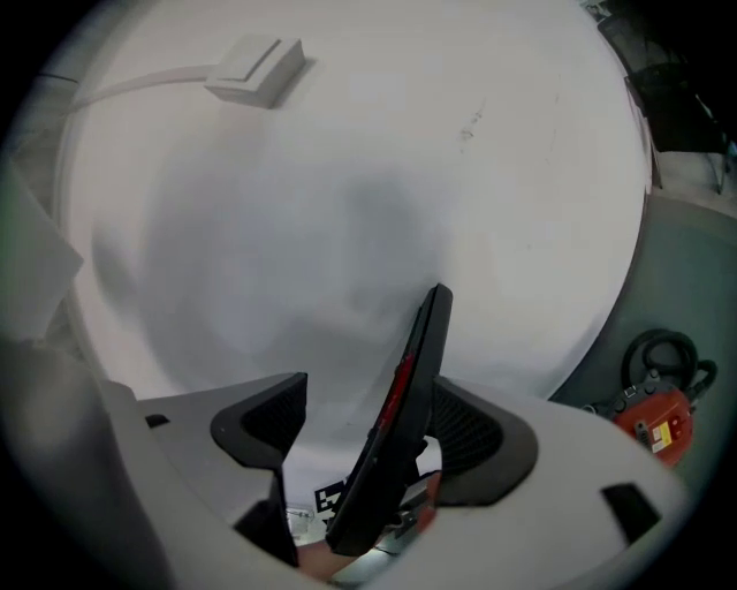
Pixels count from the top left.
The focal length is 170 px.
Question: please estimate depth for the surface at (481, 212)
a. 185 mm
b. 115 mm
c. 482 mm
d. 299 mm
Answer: a

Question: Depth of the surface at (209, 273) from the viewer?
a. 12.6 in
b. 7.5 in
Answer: b

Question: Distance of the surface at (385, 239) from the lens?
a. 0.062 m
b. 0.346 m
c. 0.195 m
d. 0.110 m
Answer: c

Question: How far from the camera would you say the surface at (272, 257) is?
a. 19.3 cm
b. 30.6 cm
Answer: a

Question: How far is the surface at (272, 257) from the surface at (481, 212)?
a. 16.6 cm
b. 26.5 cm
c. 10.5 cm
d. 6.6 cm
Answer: b

